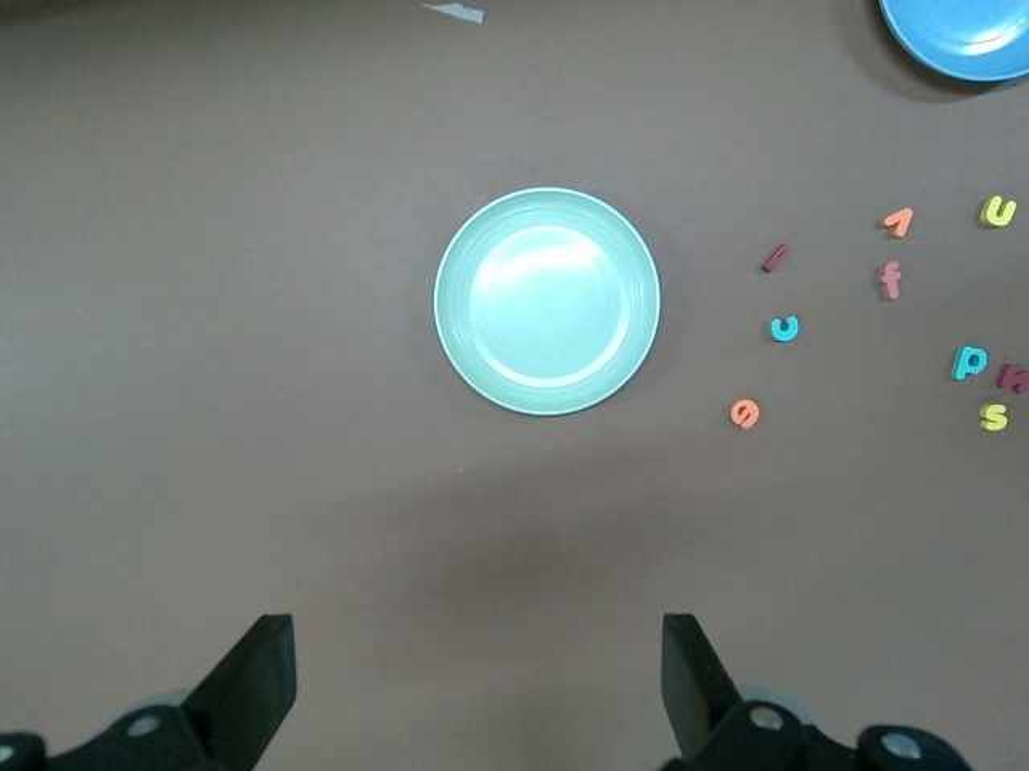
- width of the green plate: 20 centimetres
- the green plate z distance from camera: 56 centimetres
